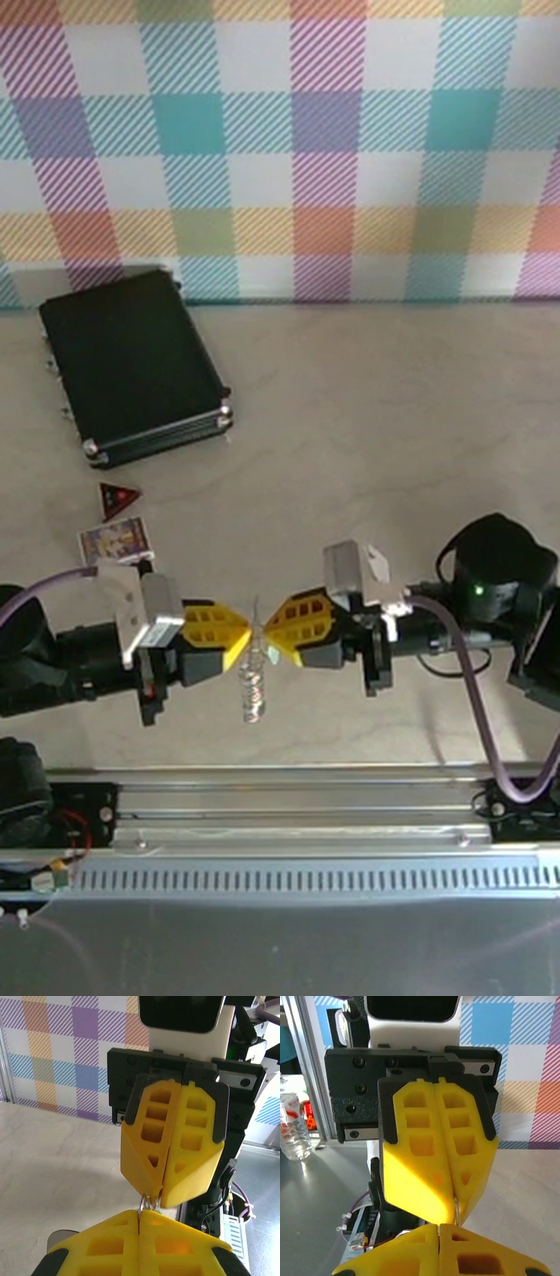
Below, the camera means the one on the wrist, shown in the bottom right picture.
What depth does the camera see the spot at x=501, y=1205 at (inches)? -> 20.7 inches.
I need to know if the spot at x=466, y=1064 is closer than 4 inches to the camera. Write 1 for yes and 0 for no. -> 0
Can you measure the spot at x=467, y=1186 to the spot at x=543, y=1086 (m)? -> 0.638 meters.
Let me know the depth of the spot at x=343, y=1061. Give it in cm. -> 13.8 centimeters.
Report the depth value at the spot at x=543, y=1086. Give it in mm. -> 655 millimeters.
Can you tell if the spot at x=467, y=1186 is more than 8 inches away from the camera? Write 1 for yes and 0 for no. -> 0
